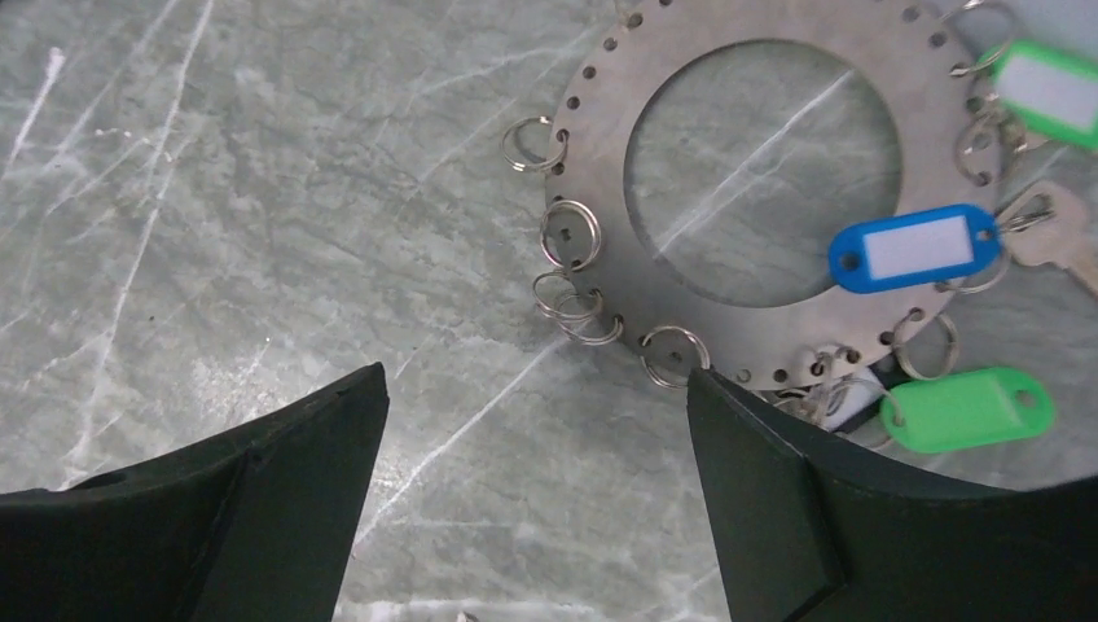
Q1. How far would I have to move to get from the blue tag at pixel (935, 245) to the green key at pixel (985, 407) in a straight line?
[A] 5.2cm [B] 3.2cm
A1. A

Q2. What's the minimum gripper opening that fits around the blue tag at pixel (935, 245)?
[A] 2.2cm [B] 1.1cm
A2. A

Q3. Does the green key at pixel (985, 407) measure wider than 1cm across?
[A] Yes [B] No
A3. A

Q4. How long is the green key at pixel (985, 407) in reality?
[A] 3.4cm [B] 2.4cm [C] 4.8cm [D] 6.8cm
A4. C

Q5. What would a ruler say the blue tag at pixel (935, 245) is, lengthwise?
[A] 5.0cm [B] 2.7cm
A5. A

